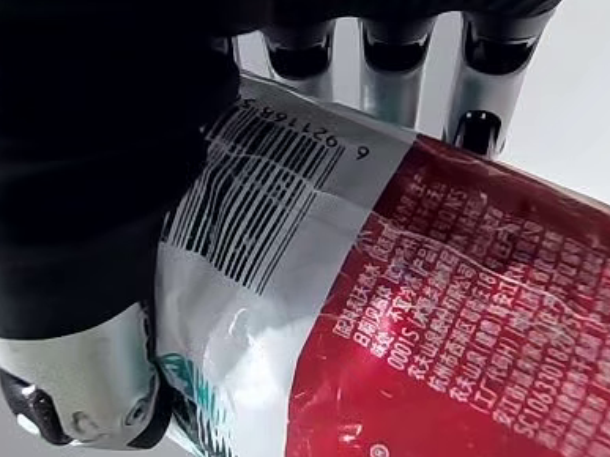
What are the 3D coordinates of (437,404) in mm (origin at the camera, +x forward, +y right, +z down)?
(75, 21, 28)

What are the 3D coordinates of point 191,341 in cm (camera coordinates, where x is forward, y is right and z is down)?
(9.2, -2.2, 2.2)

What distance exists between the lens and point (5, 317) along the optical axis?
6.9 centimetres

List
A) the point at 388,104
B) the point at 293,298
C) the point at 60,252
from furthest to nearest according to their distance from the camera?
1. the point at 388,104
2. the point at 293,298
3. the point at 60,252

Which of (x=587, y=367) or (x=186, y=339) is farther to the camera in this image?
(x=186, y=339)

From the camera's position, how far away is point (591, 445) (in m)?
0.068

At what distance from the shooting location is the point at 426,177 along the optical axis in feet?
0.278

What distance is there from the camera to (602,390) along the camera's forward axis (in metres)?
0.070

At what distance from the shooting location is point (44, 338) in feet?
0.240

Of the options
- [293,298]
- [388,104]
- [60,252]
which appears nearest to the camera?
[60,252]

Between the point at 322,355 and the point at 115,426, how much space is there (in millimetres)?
44

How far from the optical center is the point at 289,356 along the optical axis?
0.268 ft

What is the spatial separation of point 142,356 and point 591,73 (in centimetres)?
37.5

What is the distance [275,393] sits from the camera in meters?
0.082

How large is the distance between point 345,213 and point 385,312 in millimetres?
18

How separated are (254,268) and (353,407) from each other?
0.030 meters

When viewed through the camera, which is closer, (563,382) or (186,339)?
(563,382)

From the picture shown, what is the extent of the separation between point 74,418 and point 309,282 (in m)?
0.050

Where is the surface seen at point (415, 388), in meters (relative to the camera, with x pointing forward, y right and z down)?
(0.077, 0.018, 0.026)

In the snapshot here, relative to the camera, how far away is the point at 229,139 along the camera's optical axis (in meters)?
0.089

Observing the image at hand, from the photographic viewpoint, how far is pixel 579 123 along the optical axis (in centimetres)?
35.7

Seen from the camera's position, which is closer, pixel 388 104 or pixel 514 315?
pixel 514 315
